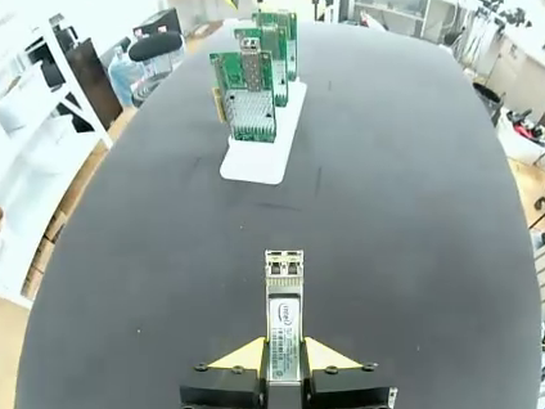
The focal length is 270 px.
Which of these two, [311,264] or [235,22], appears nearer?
[311,264]

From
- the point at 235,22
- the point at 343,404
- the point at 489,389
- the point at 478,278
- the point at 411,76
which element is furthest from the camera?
the point at 235,22

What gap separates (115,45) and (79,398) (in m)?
2.635

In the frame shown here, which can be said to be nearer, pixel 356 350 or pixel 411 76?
pixel 356 350

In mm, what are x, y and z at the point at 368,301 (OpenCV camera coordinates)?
(94, 93, 240)

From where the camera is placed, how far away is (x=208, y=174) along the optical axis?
0.346 metres

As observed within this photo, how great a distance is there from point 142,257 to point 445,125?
19.76 inches

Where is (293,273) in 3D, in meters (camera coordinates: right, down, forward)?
(0.009, 0.028, 0.108)

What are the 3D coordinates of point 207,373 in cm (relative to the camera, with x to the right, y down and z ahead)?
(-2.2, 5.4, 7.3)

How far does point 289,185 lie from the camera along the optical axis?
326mm

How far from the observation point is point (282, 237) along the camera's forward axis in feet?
0.943

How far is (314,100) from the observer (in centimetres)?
42.4

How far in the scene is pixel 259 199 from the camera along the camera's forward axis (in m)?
0.316

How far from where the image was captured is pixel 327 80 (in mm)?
463

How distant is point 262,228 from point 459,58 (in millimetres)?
2849

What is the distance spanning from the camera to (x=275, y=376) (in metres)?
0.100

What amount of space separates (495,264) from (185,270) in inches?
14.57

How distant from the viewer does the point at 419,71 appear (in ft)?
1.625

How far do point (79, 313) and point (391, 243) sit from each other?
0.378 metres

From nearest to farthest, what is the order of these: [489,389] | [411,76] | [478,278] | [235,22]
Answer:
[489,389] → [478,278] → [411,76] → [235,22]

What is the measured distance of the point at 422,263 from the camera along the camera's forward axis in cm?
25.7

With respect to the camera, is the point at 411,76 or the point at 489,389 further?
the point at 411,76

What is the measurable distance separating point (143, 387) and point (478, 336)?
35.7 centimetres
